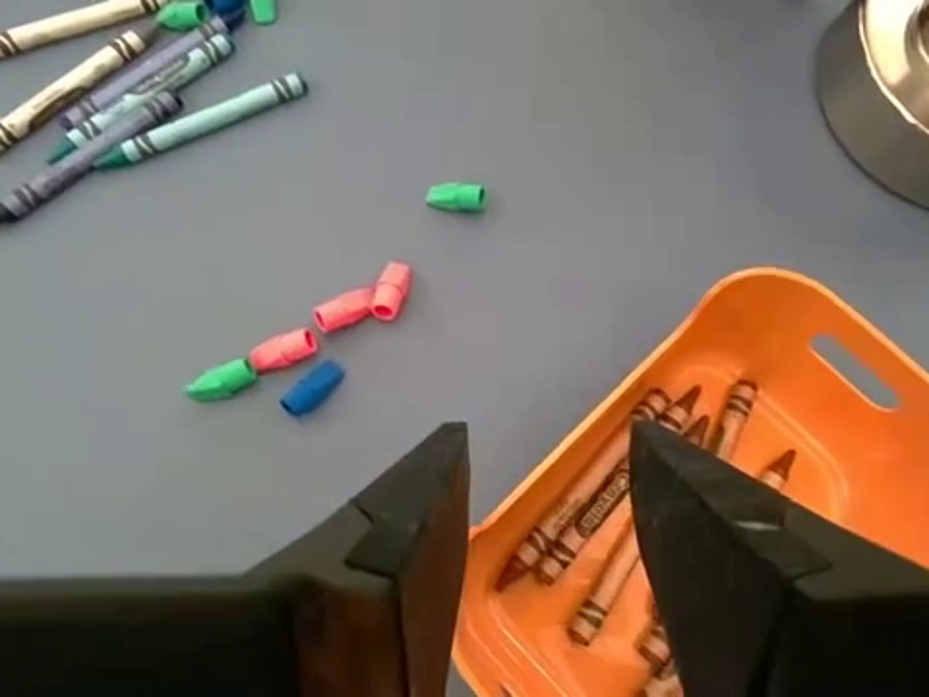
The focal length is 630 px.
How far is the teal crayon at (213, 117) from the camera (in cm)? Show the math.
Physical size ≈ 9.2 cm
Edges: (95, 165), (305, 81)
Apparent size = √((305 - 95)² + (165 - 81)²) = 226 px
Distance from the camera = focal length · physical size / apparent size = 630 · 9.2 / 226 = 25.6 cm
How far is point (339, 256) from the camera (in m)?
0.251
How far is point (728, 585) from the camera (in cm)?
7.1
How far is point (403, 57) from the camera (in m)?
0.282
